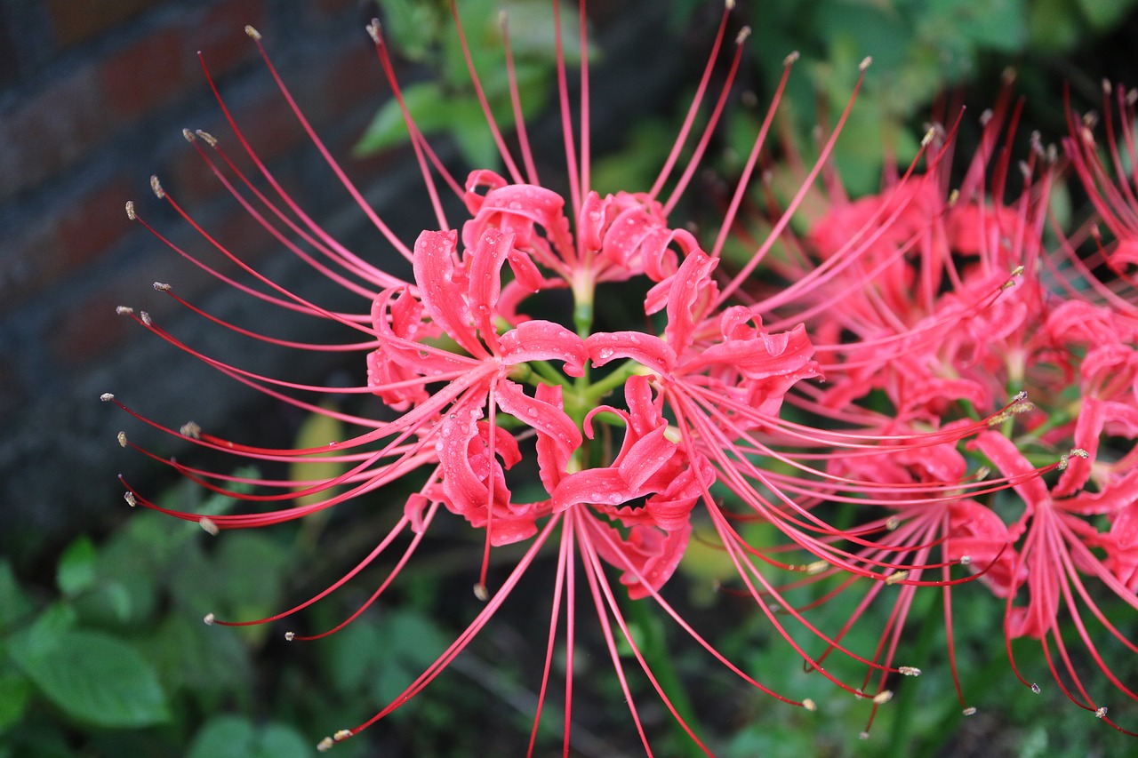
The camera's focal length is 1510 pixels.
Looking at the curled petal at [478, 477] and the green stem at [665, 672], the one further back is the green stem.
